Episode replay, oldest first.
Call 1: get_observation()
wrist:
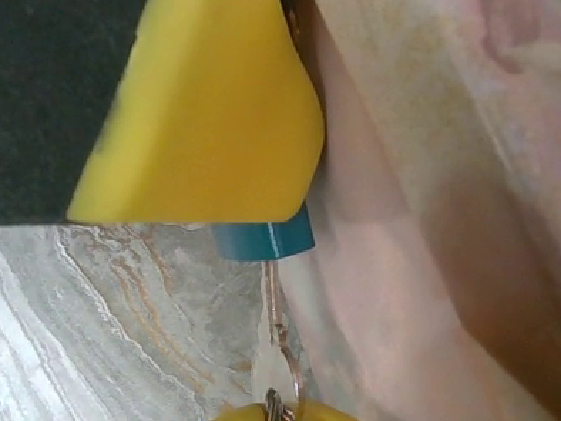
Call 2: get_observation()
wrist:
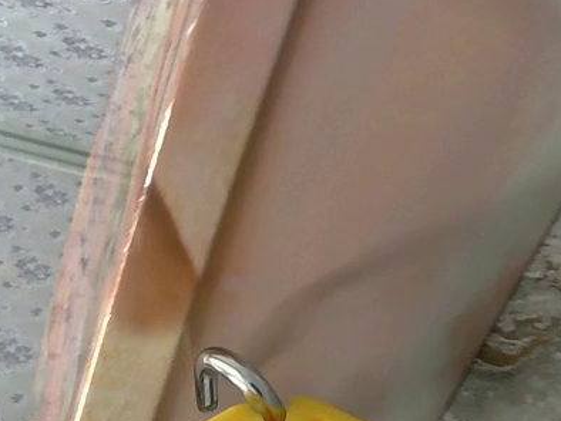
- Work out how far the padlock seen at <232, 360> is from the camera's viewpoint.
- 9.3 centimetres
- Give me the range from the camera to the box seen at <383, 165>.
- 10.0 centimetres
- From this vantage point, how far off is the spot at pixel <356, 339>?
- 11.5 centimetres
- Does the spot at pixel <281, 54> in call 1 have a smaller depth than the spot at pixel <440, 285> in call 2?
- yes
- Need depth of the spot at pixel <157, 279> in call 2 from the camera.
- 9.4 centimetres
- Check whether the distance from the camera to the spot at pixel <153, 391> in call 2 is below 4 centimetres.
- no
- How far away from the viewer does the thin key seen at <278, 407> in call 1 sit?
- 8.7 centimetres
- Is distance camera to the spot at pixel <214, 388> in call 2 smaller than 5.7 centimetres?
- no
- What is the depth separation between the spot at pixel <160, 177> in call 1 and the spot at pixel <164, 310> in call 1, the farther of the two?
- 10.4 centimetres
